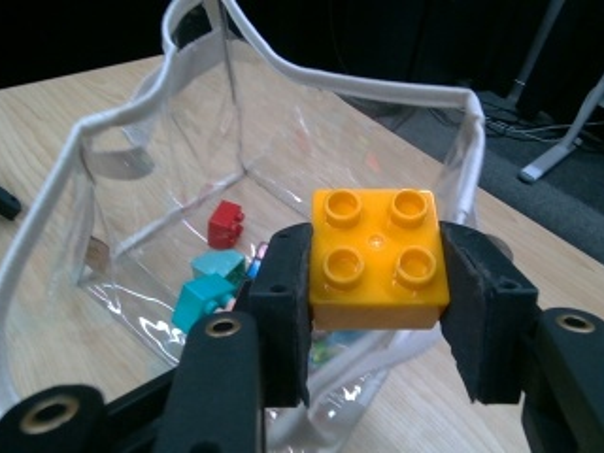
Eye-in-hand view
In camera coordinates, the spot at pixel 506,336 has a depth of 0.066 metres.
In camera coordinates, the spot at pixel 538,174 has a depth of 1.532 metres.
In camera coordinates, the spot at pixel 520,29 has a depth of 1.764 metres.
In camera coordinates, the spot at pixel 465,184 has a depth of 0.176 metres.
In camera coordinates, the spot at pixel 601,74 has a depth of 1.572 metres.
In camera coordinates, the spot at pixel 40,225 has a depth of 0.174 metres.
